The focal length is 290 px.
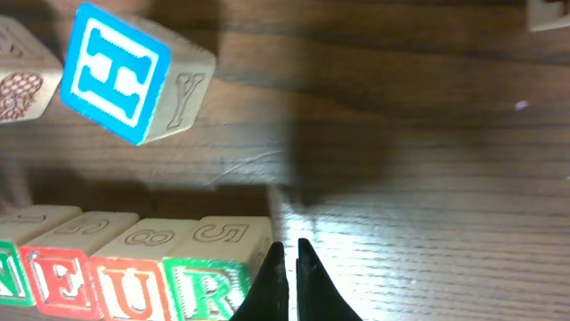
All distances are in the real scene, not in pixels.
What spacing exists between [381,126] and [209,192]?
0.233 feet

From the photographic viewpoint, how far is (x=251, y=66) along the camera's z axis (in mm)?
102

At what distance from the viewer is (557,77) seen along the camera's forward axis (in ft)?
0.282

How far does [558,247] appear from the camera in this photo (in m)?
0.098

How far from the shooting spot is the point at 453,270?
4.23 inches

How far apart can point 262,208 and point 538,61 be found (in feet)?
0.333

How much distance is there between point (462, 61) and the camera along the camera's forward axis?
0.090m

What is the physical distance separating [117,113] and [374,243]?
9.8 centimetres

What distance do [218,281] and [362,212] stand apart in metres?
0.056

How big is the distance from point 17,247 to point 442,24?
16.6cm

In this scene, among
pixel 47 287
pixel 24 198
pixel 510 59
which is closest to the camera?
pixel 510 59

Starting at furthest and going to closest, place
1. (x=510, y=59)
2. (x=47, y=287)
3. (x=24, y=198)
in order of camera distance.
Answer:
(x=24, y=198) > (x=47, y=287) > (x=510, y=59)

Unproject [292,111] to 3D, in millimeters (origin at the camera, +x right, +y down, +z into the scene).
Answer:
(3, -17, 104)

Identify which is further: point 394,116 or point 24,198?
point 24,198

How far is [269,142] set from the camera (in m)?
0.108

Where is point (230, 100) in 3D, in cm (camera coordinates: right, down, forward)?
(-2.0, -2.2, 10.7)

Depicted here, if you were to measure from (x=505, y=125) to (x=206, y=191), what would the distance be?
10.8cm

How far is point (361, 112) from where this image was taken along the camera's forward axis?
9.9 centimetres

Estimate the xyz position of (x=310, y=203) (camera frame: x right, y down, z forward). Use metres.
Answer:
(0.010, 0.017, 0.111)

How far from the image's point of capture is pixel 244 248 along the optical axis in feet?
0.313

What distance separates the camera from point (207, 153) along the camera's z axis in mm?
114

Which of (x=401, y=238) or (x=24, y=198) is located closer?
(x=401, y=238)
